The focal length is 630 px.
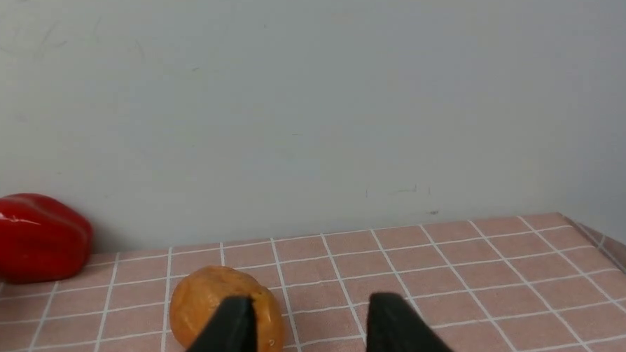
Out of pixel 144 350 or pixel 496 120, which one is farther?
pixel 496 120

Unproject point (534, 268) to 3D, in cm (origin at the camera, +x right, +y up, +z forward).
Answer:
(18.1, -7.6, 52.8)

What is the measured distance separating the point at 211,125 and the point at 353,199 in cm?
15.6

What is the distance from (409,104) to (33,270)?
0.36 metres

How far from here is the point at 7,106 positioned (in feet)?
1.79

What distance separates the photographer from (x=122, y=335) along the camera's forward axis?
0.47 metres

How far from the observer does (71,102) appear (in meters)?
0.55

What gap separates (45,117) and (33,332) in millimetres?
188

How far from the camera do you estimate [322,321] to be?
0.47 m

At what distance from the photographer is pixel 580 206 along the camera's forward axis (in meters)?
0.65

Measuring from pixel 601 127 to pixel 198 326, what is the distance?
1.420ft

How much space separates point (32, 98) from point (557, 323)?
0.46m

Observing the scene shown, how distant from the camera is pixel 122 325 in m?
0.48

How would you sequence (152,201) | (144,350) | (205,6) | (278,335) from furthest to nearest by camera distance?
(152,201)
(205,6)
(144,350)
(278,335)

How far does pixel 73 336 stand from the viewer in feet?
1.55

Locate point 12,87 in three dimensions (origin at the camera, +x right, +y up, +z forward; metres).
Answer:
(-0.259, 0.077, 0.541)

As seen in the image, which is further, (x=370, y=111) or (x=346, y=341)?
(x=370, y=111)

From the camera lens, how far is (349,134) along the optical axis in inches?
23.36

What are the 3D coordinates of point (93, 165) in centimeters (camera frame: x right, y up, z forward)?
(-20.1, 1.0, 57.6)

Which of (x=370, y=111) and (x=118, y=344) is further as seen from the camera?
(x=370, y=111)

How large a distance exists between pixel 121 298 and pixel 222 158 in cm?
15.5

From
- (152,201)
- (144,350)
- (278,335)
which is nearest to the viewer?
(278,335)

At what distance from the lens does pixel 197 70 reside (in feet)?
1.82
